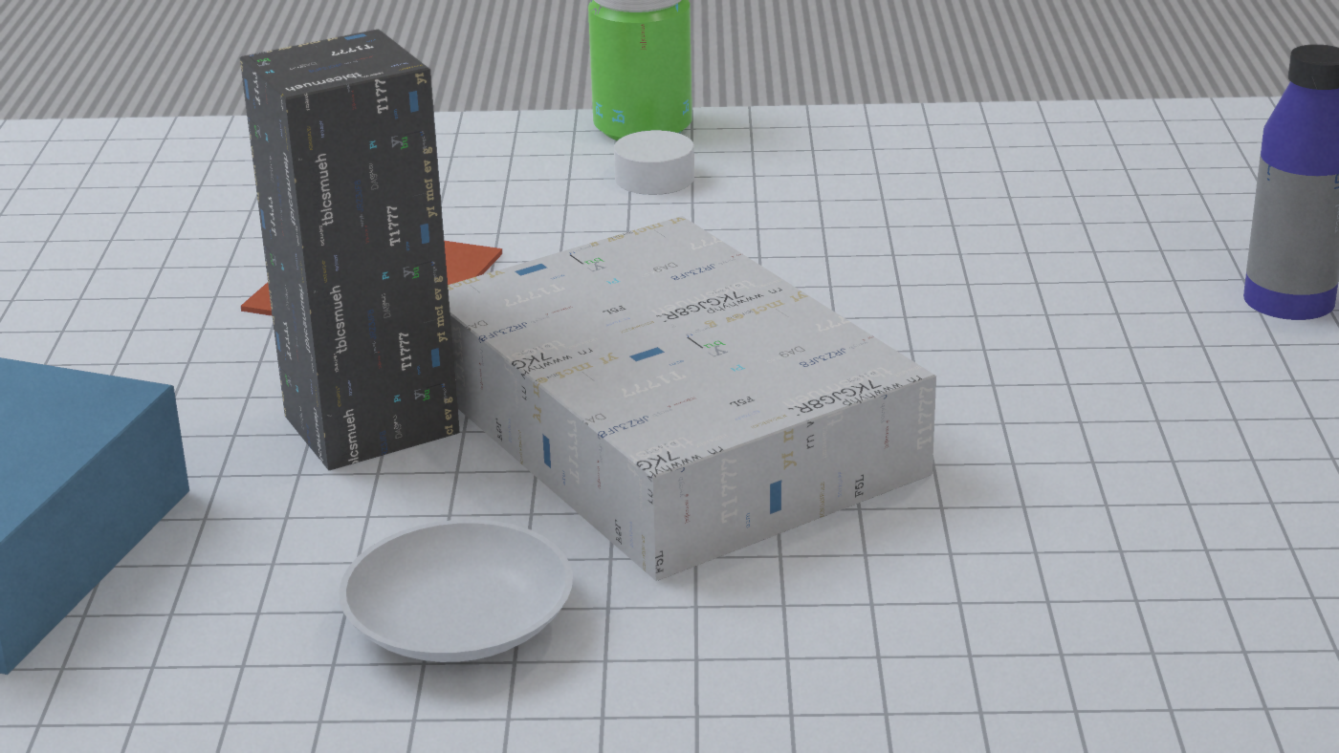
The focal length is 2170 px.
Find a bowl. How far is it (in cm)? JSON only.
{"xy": [455, 589], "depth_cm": 93.9}
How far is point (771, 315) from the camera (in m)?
1.046
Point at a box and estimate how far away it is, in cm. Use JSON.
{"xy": [353, 244], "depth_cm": 98.7}
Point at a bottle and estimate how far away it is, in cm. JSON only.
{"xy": [1298, 195], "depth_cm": 111.2}
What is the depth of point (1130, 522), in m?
0.980
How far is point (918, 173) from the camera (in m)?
1.321
